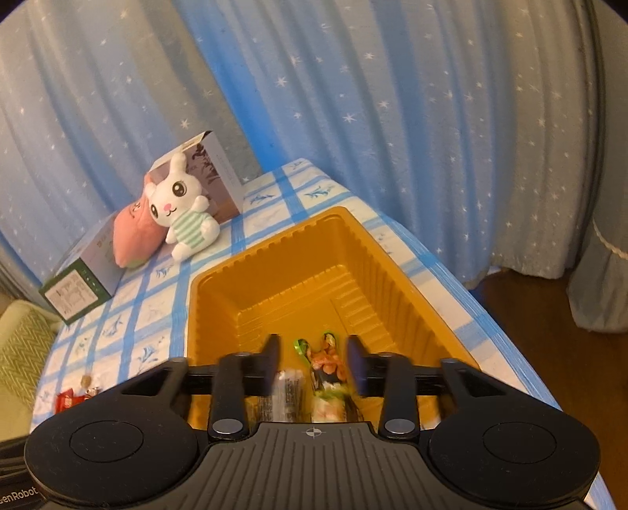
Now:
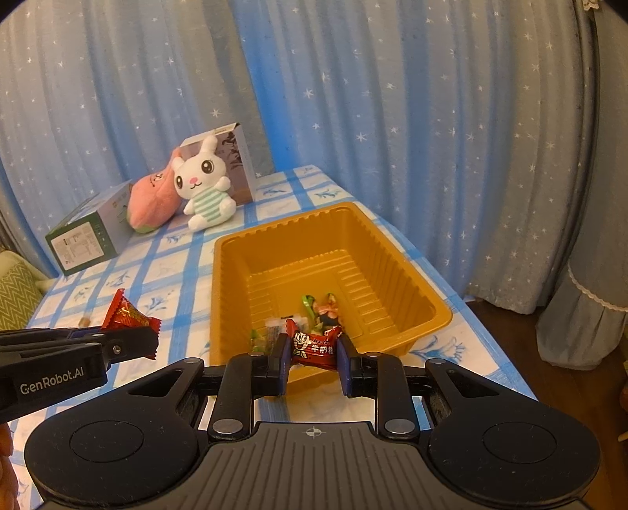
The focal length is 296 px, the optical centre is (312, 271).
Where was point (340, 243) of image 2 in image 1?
[337, 258]
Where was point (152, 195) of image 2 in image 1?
[133, 228]
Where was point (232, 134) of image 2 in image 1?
[200, 146]
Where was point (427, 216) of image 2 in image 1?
[437, 191]
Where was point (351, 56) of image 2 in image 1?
[320, 32]
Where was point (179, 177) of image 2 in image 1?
[153, 206]
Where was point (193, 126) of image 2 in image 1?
[165, 142]
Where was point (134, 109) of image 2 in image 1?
[103, 138]
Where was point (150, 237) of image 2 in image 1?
[141, 272]
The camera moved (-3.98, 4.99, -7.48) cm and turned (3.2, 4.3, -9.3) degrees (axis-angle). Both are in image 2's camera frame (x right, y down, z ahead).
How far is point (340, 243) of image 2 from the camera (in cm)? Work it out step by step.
In image 1: (337, 258)
Lens distortion: small
Corrected for the turn = (337, 258) rotated by (-3.2, -4.3, 9.3) degrees = (315, 277)
Disparity in y = 277 − 243 = 34 px
Pixels from centre = 277 − 271 = 6 px
Depth = (focal length × move down − pixels from centre × move ahead) ÷ disparity = (296 × 4.99 − 6 × (-7.48)) ÷ 34 = (1477.04 − (-44.88)) ÷ 34 = 1521.92 ÷ 34 = 44.8 cm
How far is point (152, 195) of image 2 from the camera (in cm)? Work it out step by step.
In image 1: (133, 228)
Lens distortion: too large to triangulate
Depth by eye ≈ 62.1 cm
